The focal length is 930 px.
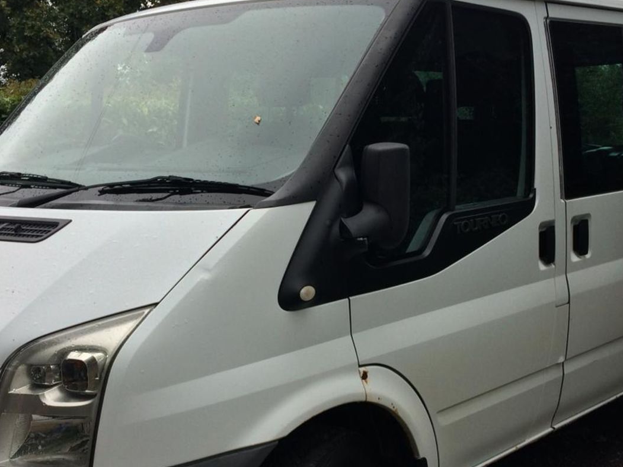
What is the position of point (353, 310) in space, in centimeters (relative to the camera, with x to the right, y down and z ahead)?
(13, 24, 289)

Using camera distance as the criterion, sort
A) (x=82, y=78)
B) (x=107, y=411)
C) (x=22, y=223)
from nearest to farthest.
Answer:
(x=107, y=411), (x=22, y=223), (x=82, y=78)

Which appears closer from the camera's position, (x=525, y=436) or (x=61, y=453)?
(x=61, y=453)

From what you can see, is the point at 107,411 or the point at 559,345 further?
the point at 559,345

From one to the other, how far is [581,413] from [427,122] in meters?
1.73

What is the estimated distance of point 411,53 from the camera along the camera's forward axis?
10.4ft

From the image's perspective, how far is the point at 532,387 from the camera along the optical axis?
3.74 meters

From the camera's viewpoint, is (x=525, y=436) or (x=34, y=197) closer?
(x=34, y=197)

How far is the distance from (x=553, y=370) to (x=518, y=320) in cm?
40

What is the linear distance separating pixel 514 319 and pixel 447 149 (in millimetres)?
749

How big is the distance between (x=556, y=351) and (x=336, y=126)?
1.56 m

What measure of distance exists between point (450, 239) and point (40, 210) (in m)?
1.37

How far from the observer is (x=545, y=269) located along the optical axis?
3738mm

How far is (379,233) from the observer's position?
2833mm

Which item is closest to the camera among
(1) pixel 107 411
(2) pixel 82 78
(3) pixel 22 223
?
(1) pixel 107 411

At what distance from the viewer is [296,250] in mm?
2723

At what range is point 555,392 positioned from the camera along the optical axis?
153 inches

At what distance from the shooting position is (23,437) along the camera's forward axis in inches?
92.6

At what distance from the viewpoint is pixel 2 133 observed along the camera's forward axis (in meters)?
3.81

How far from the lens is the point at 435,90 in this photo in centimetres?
325

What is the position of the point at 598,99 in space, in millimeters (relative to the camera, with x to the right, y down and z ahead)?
(1269, -592, 4136)

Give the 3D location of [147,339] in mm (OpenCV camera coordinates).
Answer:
(-419, 271, 2386)

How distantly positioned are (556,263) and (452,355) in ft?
2.58
